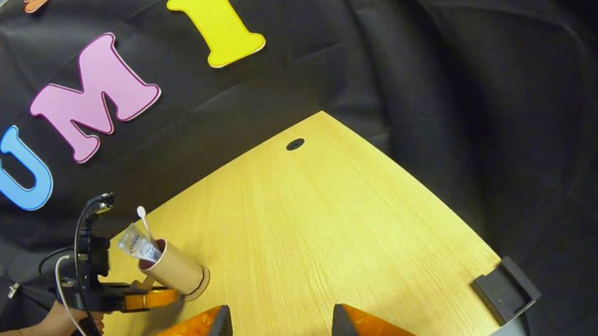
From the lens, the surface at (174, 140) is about 27 inches away.
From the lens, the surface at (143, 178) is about 28 inches away.
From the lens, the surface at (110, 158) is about 24 inches away.
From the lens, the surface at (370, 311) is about 9 inches away.
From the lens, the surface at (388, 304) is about 9 inches away.
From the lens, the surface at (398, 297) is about 9 inches away.
